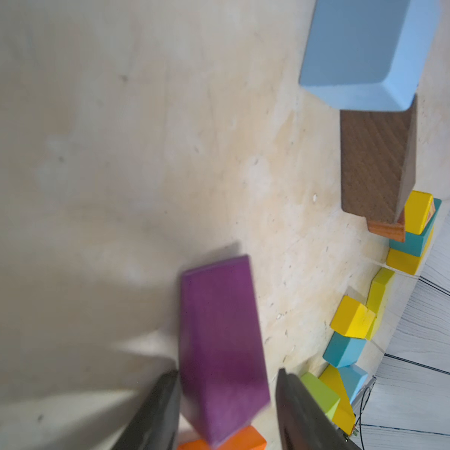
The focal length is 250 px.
What's the horizontal offset of the light-blue cube near (371, 38) from the tool tip in this view?
1) 4.5 centimeters left
2) 4.5 centimeters right
2)
Could you tell me the side and height adjustment to line the gripper up with the purple block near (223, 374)?
0.1 centimeters right; 1.2 centimeters up
What is the depth value of the light-blue cube near (371, 38)?
1) 2.3 centimeters
2) 4.1 centimeters
3) 7.5 centimeters
4) 13.8 centimeters
3)
